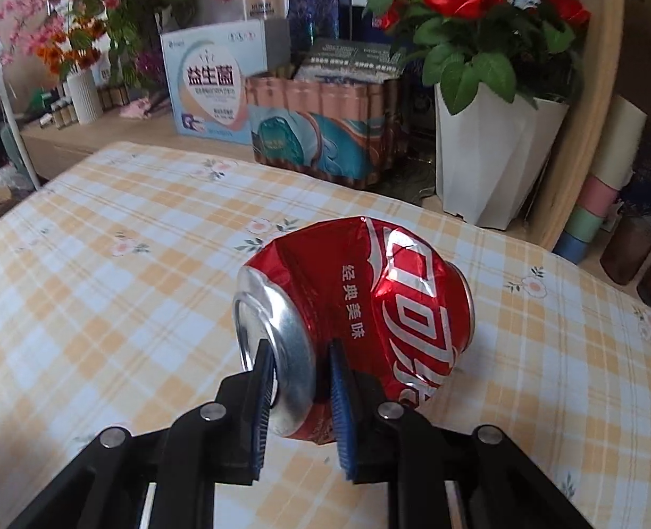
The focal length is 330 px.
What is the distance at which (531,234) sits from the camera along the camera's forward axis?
0.366 meters

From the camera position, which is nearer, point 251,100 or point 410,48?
point 410,48

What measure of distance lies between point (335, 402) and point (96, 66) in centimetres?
132.6

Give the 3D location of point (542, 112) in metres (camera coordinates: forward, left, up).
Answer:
(0.259, -0.229, 0.157)

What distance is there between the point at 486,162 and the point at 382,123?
0.140 meters

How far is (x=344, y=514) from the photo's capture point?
14.8cm

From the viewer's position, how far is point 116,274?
27.8cm

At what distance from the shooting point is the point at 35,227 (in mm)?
339

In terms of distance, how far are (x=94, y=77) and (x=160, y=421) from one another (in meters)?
1.259

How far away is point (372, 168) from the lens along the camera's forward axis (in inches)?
16.44

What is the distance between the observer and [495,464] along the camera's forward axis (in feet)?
0.186

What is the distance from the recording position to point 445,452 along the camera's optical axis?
0.068 meters

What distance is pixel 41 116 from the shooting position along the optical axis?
1.039 meters

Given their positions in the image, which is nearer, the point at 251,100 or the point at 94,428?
the point at 94,428

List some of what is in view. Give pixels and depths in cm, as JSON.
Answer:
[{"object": "crushed red can", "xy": [383, 301], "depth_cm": 12.8}]

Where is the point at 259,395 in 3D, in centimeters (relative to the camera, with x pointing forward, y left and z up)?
(8.4, 1.8, -3.6)

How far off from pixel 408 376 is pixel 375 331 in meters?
0.025

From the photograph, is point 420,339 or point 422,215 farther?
point 422,215
